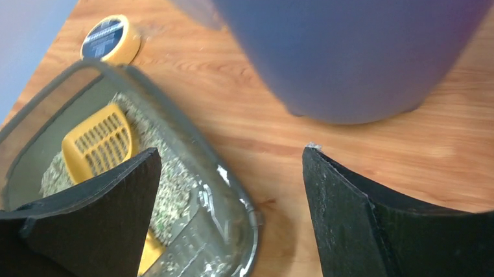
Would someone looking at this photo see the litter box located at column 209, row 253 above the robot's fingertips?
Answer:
No
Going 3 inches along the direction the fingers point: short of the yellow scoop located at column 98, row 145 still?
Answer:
Yes
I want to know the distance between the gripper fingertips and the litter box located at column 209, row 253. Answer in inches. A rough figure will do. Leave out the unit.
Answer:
5
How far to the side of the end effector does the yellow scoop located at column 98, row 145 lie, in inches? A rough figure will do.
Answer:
left 8
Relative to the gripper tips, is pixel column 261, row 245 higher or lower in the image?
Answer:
Lower
